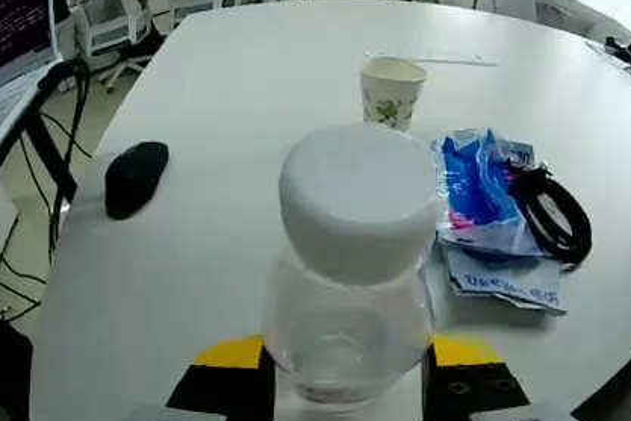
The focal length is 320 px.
Question: How much jaw opening does the white cap require in meters? Round it. Return JSON.
Answer: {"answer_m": 0.03}

Question: Which is closest to the camera between the black mouse at [132, 177] and the white cap? Return JSON.
Answer: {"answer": "white cap"}

Question: please estimate depth for the bottle
Report lengths in meters. Round it. Return JSON.
Answer: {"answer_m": 0.07}

